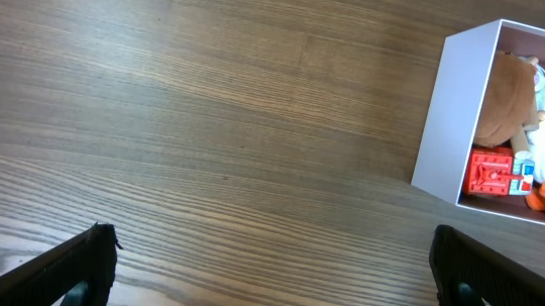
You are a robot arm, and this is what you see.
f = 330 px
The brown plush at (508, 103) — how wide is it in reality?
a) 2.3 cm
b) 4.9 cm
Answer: b
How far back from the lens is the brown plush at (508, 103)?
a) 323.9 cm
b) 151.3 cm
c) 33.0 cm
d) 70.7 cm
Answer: c
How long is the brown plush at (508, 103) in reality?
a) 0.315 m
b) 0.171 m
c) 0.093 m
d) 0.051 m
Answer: c
